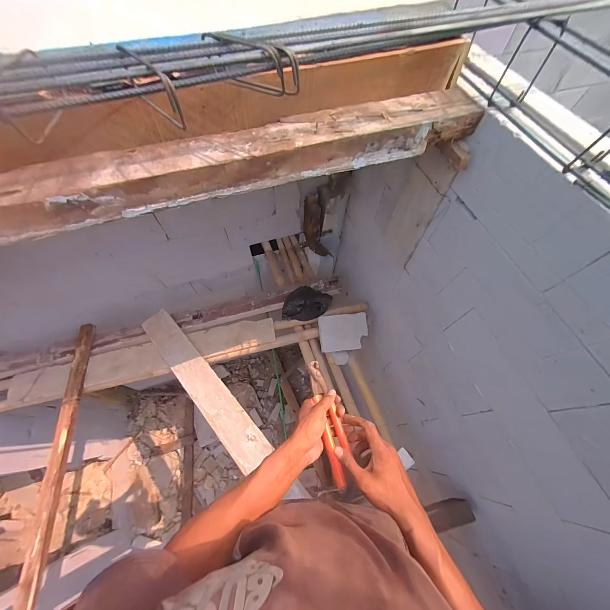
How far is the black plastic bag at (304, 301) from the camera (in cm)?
157.0
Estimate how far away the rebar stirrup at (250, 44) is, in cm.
43.0
